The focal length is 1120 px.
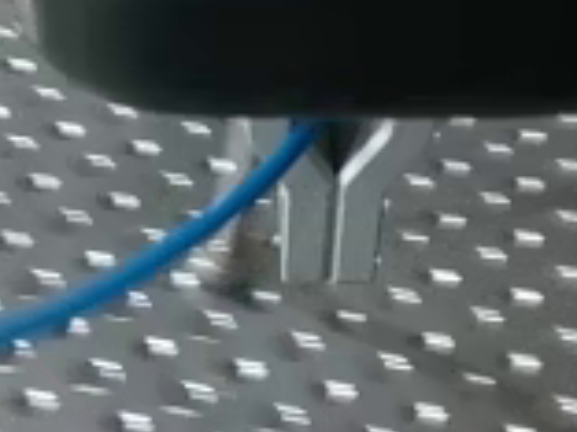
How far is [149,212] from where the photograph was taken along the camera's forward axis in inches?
10.53

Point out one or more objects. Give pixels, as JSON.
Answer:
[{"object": "blue cable", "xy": [1, 330]}]

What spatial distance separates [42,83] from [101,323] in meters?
0.080

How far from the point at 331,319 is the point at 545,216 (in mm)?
70

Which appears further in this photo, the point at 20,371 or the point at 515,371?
the point at 515,371

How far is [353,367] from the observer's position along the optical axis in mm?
247

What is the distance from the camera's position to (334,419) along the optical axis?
0.237m

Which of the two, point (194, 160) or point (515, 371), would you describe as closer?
point (515, 371)

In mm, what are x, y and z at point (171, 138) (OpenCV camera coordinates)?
(-30, -20, 286)

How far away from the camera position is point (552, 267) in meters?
0.278

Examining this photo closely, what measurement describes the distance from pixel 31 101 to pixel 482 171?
119 mm

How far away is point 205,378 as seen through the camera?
23.8cm

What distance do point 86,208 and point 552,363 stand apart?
0.113 meters

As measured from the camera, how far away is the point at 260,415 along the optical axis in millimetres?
235

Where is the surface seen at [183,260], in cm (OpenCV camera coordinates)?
(-2.4, 1.0, 25.8)

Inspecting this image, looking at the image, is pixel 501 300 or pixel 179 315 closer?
pixel 179 315

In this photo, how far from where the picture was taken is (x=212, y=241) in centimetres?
26.4

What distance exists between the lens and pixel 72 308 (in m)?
0.238
